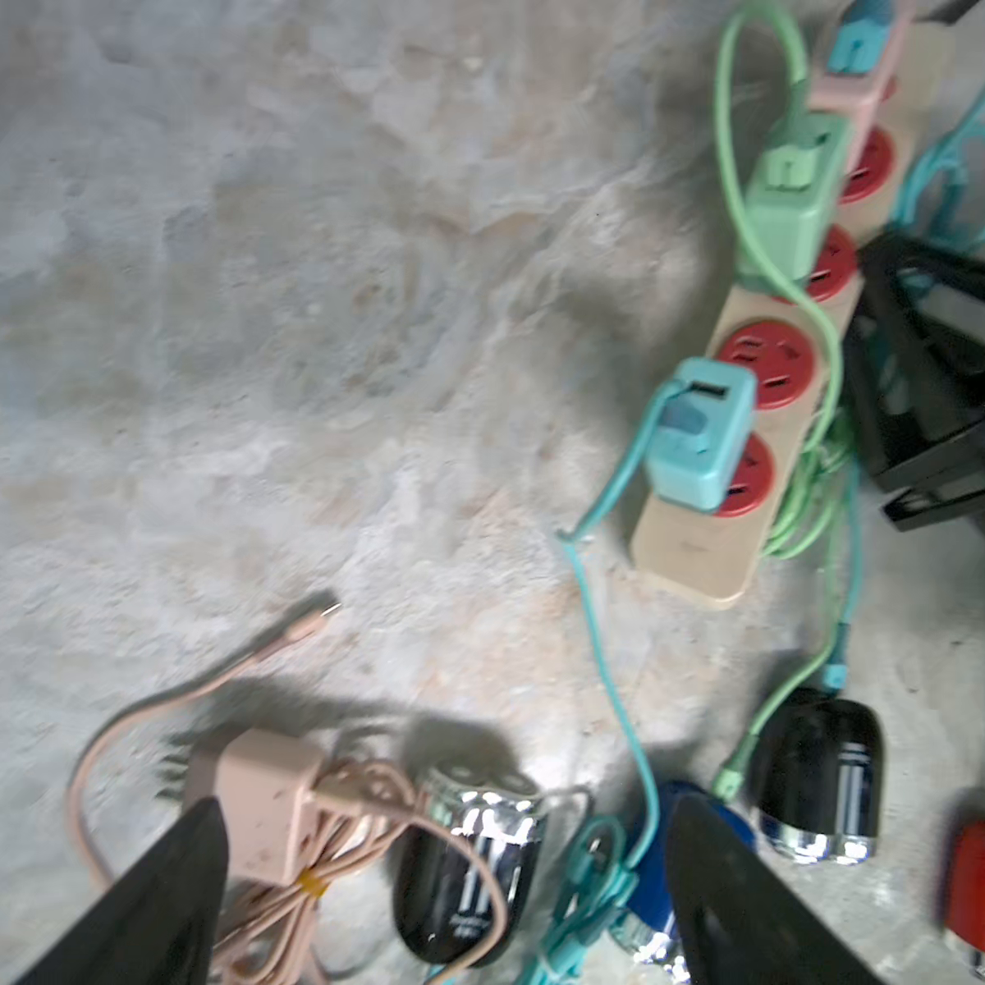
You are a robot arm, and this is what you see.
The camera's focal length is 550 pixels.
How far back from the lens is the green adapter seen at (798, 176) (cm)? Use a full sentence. The distance between the lens and the green adapter seen at (798, 176) is 20.3 cm.
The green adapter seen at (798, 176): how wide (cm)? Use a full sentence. For the green adapter seen at (798, 176), the width is 3.2 cm.
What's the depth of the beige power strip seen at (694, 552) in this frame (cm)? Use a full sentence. The distance between the lens and the beige power strip seen at (694, 552) is 22.5 cm.
